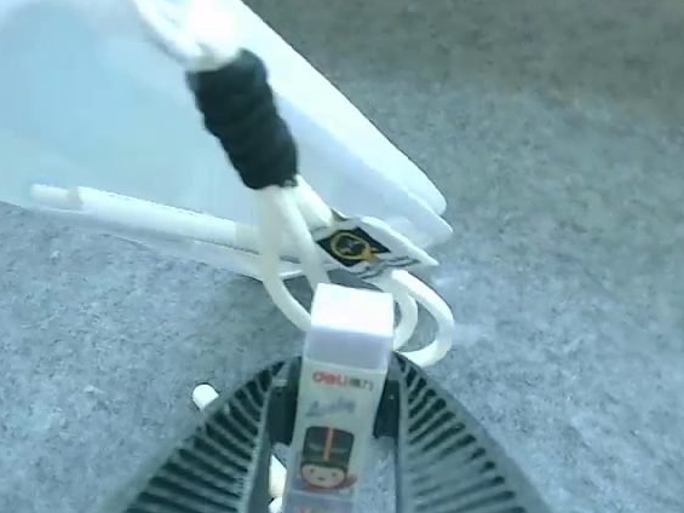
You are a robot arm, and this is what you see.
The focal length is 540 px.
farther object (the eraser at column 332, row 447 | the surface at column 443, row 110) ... the surface at column 443, row 110
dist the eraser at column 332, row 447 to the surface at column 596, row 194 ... 24.0 cm
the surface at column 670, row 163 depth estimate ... 29.4 cm
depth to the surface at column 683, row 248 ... 26.5 cm
